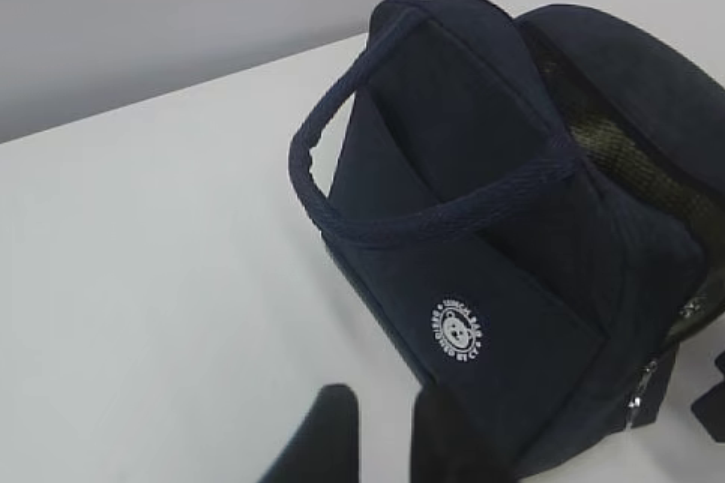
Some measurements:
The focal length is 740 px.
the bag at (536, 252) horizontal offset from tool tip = 6.5cm to the right
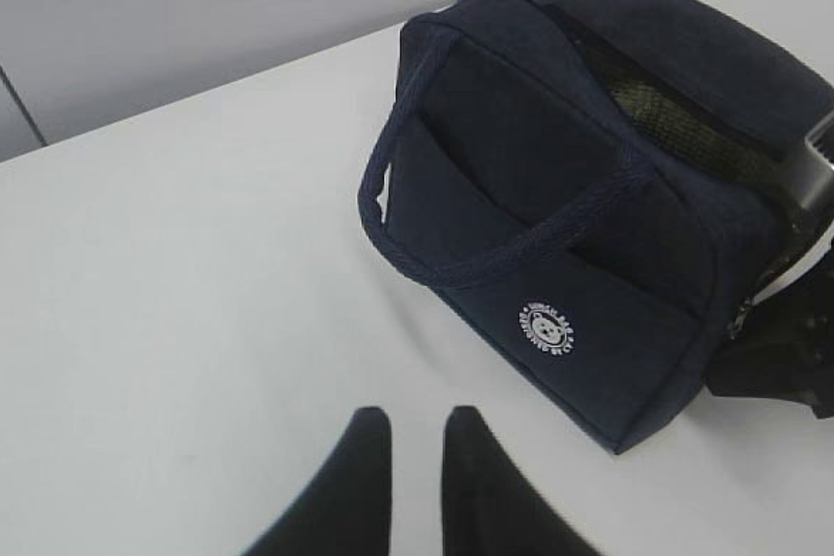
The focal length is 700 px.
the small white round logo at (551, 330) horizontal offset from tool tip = 7.6cm to the right
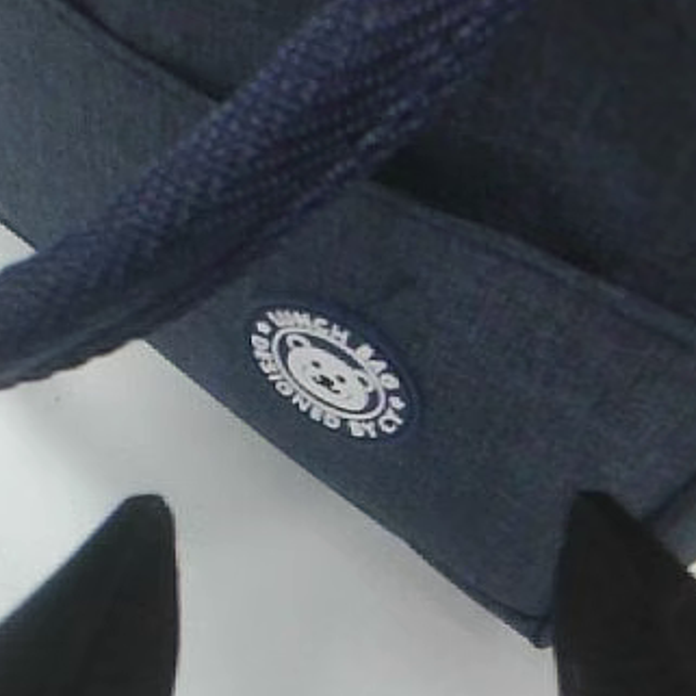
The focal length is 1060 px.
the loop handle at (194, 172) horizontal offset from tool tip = 1.7cm to the left
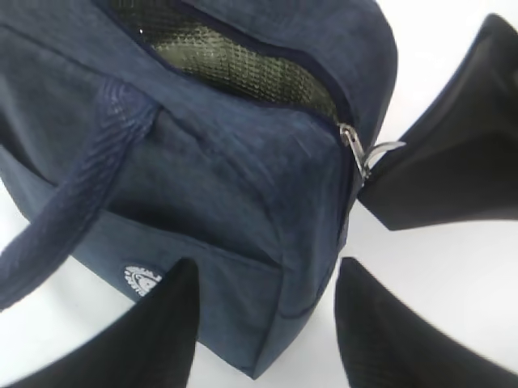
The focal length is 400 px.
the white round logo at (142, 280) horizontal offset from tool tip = 6.2cm to the left
